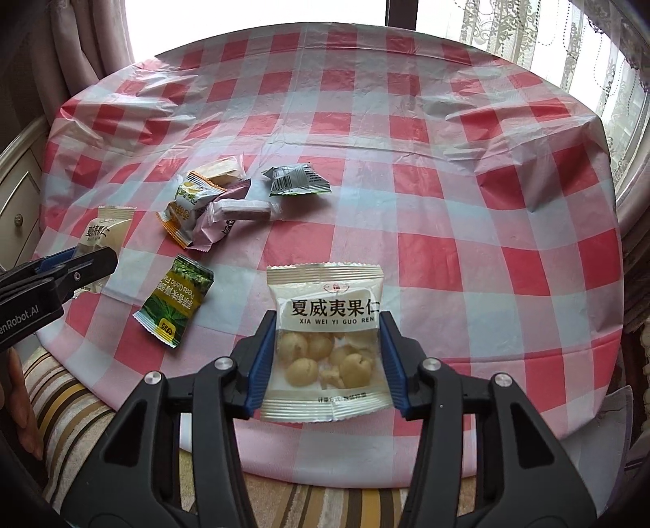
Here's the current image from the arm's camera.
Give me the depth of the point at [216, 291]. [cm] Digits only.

18.1

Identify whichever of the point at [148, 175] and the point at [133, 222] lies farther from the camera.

point at [148, 175]

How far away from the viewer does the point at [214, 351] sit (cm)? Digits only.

15.2

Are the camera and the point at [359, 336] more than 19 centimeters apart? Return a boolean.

False

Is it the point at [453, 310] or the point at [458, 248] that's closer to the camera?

point at [453, 310]

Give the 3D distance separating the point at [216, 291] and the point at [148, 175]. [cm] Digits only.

24.7

